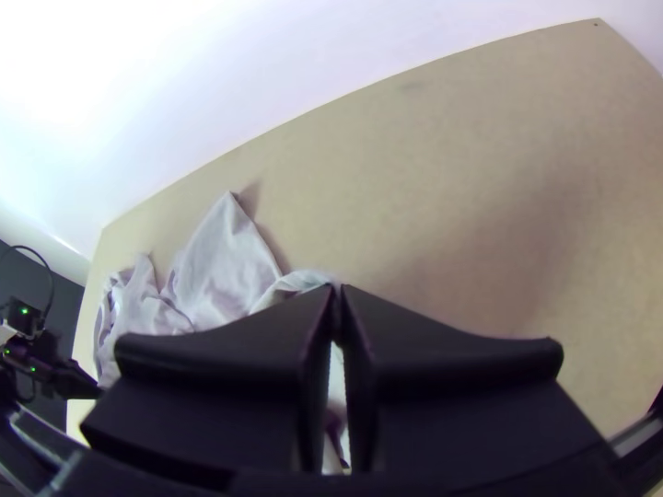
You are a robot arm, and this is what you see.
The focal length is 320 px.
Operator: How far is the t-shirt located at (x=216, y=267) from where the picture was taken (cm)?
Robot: 37.6 cm
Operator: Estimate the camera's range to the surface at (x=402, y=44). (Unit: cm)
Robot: 33.9 cm
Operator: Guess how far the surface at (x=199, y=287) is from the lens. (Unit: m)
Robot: 0.378 m
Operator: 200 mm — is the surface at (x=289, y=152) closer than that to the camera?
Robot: nope
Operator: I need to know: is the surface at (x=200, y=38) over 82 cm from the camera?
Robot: nope
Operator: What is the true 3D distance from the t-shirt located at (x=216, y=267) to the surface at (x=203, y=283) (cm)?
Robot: 3.0 cm
